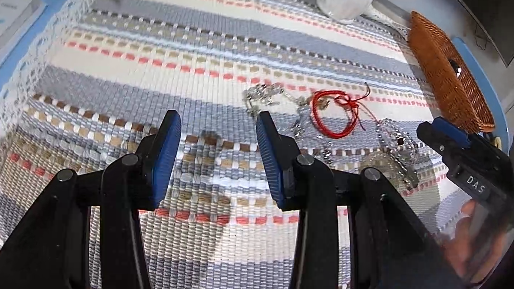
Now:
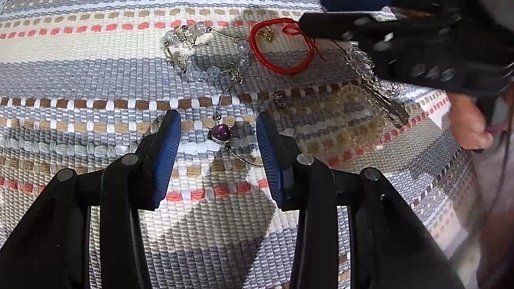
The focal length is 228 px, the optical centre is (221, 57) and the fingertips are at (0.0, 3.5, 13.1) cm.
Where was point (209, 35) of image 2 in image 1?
[281, 96]
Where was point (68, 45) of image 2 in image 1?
[156, 77]
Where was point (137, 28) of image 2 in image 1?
[222, 77]
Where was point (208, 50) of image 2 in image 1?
[279, 108]
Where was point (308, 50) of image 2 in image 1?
[352, 119]
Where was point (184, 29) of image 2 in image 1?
[263, 87]
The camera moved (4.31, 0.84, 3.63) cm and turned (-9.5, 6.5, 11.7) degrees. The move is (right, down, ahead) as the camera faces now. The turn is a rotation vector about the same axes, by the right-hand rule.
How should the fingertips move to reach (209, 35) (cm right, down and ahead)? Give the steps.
In image 1: (281, 96)
Lens distortion: small
Corrected for the turn = (281, 96) rotated by (9.5, -6.5, -11.7) degrees = (256, 48)
Parallax in x = 256 - 209 = 47 px
Pixels from centre = 256 - 221 = 35 px
Depth = (focal length × move right - pixels from centre × move ahead) / parallax = (228 × 4.31 - 35 × 3.63) / 47 = (982.68 - 127.05) / 47 = 855.63 / 47 = 18.2 cm
Right of the camera = (x - centre x) × depth / focal length = (209 - 221) × 18.2 / 228 = -1.0 cm
Down from the camera = (y - centre y) × depth / focal length = (35 - 57) × 18.2 / 228 = -1.8 cm
Offset = (right, down, depth) - fingertips = (-1.0, -1.8, 18.2) - (0.0, 3.5, 13.1) = (-1.0, -5.3, 5.1) cm
Between the fingers? no
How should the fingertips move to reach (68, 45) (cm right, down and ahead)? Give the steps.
In image 1: (156, 77)
Lens distortion: too large to triangulate
Depth by eye ≈ 14.4 cm
Right of the camera ≈ -11.6 cm
Down from the camera ≈ -0.9 cm
Offset = (right, down, depth) - fingertips = (-11.6, -0.9, 14.4) - (0.0, 3.5, 13.1) = (-11.6, -4.4, 1.3) cm
Between the fingers? no
